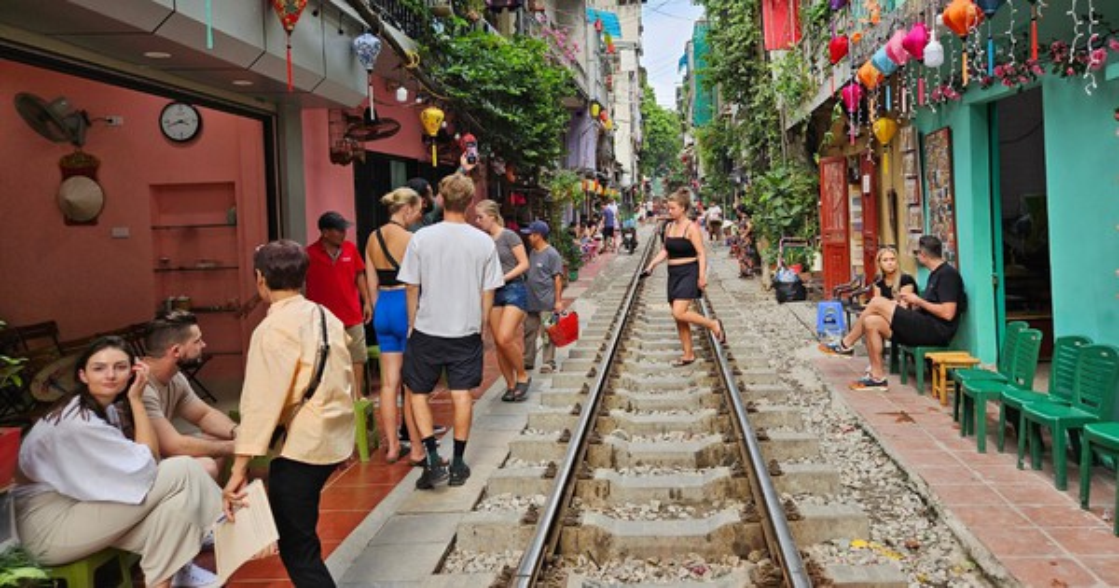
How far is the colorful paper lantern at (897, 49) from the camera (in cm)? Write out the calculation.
Edge pixels: (896, 30), (902, 65)
Physical span: about 34.6 cm
Apparent span = sqrt((902 - 896)^2 + (65 - 30)^2) = 36 px
Focal length: about 930 px
Distance = focal length * physical span / apparent span = 930 * 34.6 / 36 = 893.8 cm
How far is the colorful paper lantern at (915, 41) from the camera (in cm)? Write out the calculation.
Edge pixels: (921, 22), (910, 56)
Physical span: about 31.3 cm
Apparent span = sqrt((921 - 910)^2 + (56 - 22)^2) = 36 px
Distance = focal length * physical span / apparent span = 930 * 31.3 / 36 = 808.6 cm
